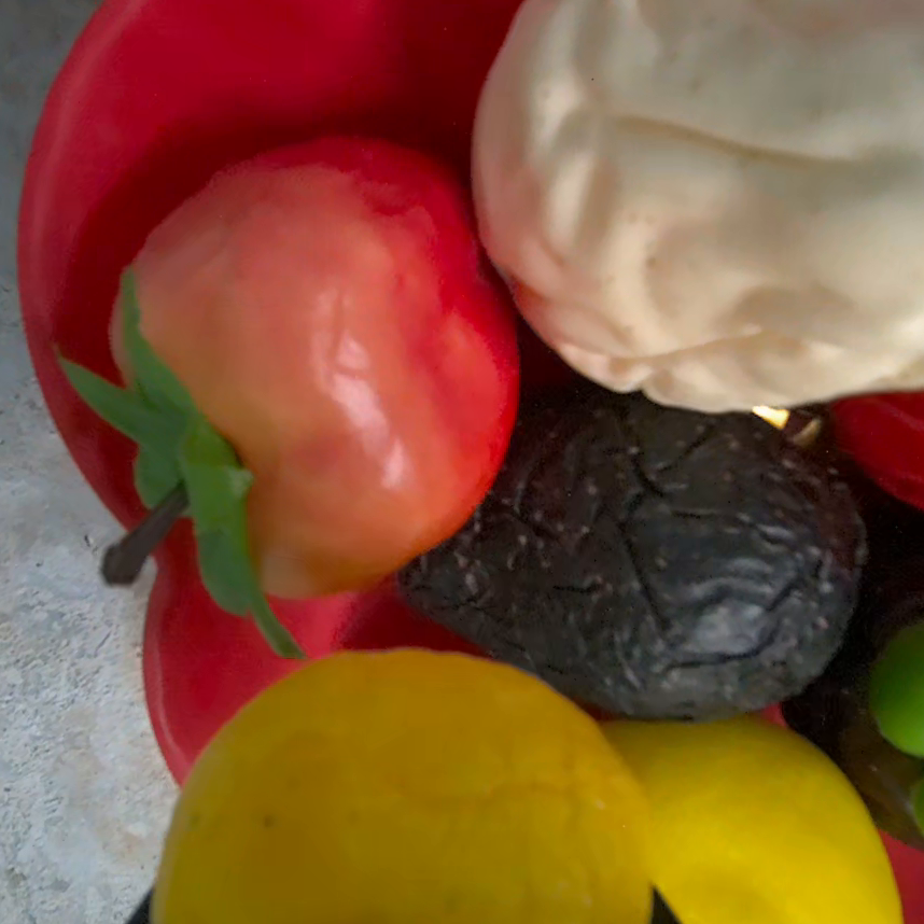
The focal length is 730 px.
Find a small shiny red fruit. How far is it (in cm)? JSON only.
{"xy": [323, 360], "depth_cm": 8.6}
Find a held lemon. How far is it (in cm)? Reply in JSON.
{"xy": [399, 871], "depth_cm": 6.3}
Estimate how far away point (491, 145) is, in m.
0.09
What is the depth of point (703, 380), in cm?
9.6
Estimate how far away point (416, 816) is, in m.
0.07
